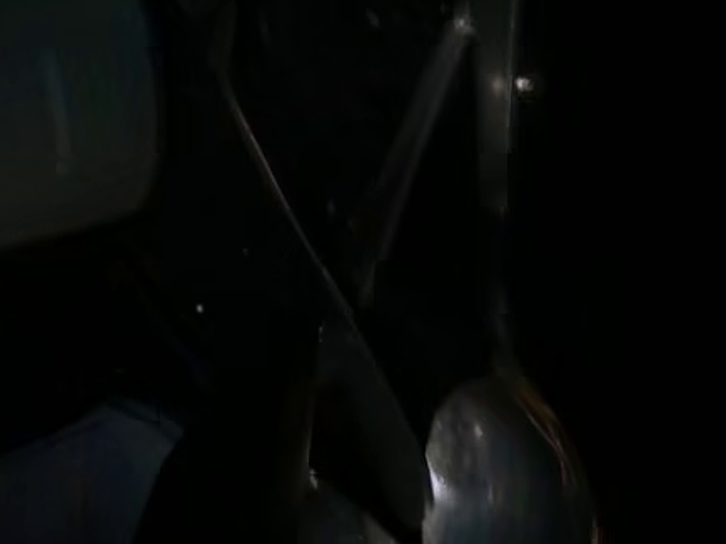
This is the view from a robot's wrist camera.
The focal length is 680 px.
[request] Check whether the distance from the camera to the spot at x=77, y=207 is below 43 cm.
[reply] Yes
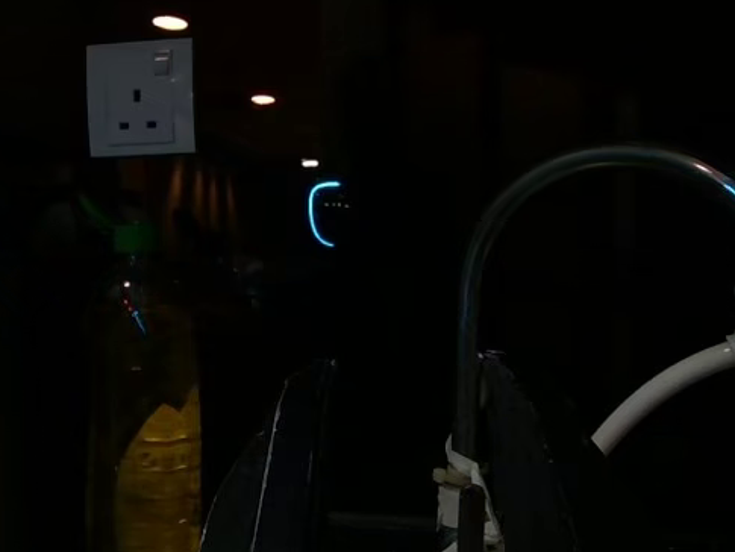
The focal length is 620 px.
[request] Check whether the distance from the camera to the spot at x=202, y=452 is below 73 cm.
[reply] Yes
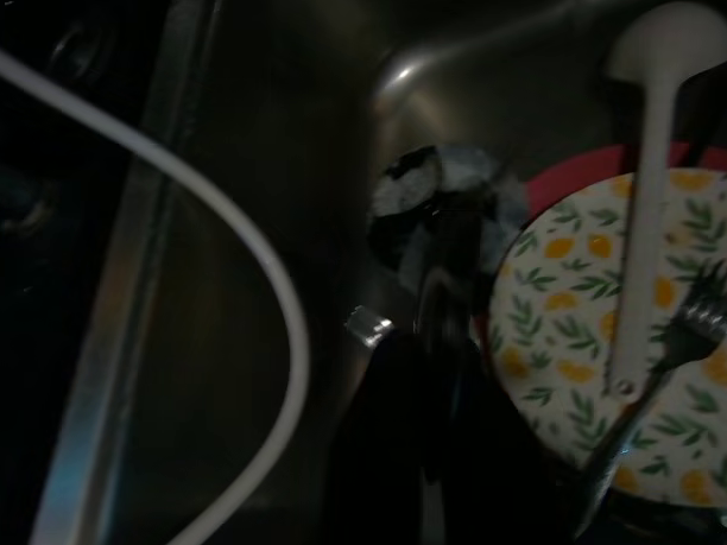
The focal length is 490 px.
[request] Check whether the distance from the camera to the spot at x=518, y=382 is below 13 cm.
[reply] No
